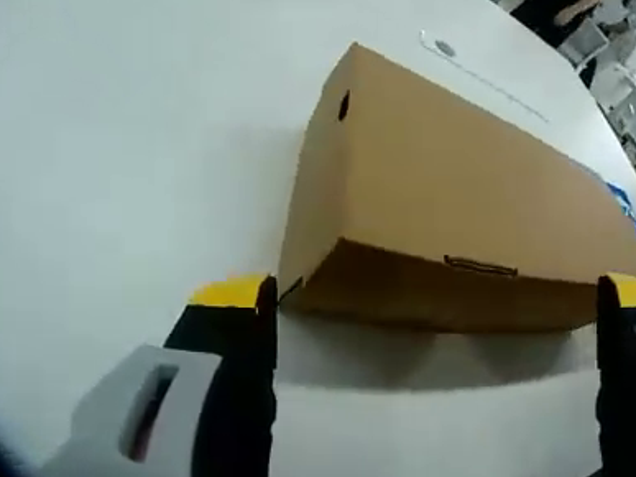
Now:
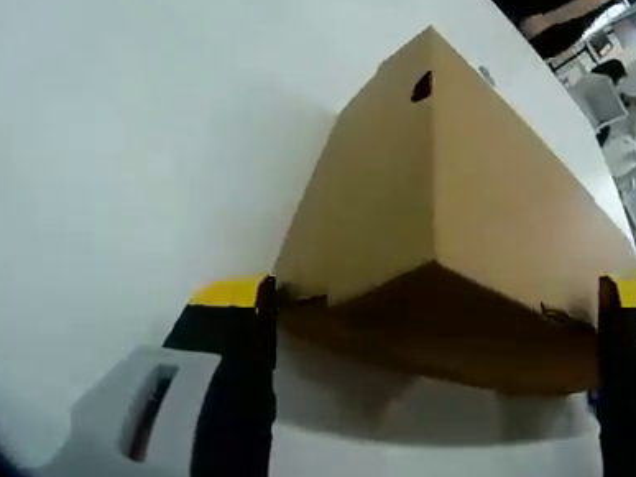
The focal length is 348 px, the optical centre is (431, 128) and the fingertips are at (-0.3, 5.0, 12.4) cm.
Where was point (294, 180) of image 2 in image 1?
[278, 191]
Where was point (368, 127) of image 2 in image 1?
[318, 142]
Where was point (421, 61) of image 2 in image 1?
[347, 81]
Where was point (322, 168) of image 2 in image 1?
[299, 176]
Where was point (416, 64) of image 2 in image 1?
[343, 84]
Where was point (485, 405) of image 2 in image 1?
[497, 348]
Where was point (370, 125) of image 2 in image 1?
[318, 140]
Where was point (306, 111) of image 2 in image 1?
[276, 131]
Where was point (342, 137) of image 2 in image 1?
[308, 150]
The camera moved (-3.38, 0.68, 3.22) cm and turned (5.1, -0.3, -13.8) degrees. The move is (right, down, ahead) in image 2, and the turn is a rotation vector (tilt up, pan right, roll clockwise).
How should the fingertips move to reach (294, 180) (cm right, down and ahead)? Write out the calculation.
Match in image 1: (278, 191)
Lens distortion: too large to triangulate
Depth ~ 17.9 cm
Right of the camera ~ -7.5 cm
Down from the camera ~ 2.8 cm
Offset = (right, down, depth) - fingertips = (-7.5, 2.8, 17.9) - (-0.3, 5.0, 12.4) = (-7.2, -2.2, 5.5) cm
Between the fingers? no
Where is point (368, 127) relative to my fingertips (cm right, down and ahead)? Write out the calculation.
Match in image 1: (318, 142)
Lens distortion: too large to triangulate
Depth ~ 15.5 cm
Right of the camera = (x - centre x) * depth / focal length = (368 - 431) * 15.5 / 348 = -2.8 cm
Down from the camera = (y - centre y) * depth / focal length = (127 - 128) * 15.5 / 348 = 0.0 cm
Offset = (right, down, depth) - fingertips = (-2.8, 0.0, 15.5) - (-0.3, 5.0, 12.4) = (-2.5, -5.0, 3.1) cm
Between the fingers? no
